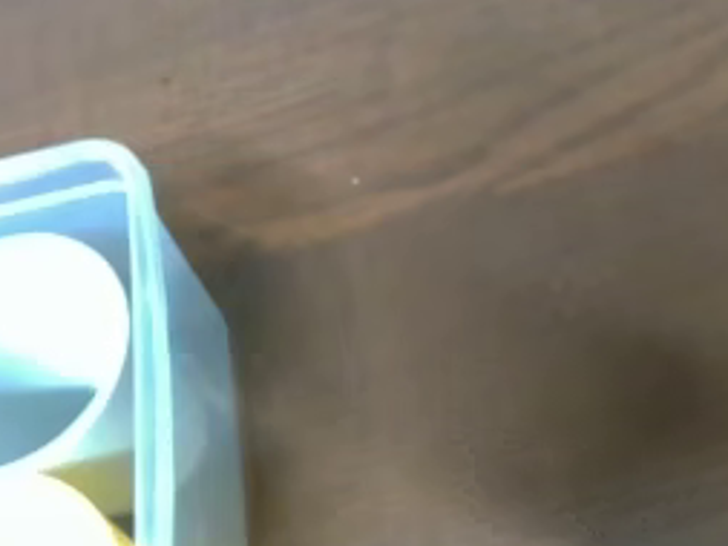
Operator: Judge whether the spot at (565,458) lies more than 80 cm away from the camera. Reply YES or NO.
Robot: NO.
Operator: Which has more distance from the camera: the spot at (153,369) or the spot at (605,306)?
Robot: The spot at (605,306).
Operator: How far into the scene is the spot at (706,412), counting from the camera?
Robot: Approx. 30.9 cm.
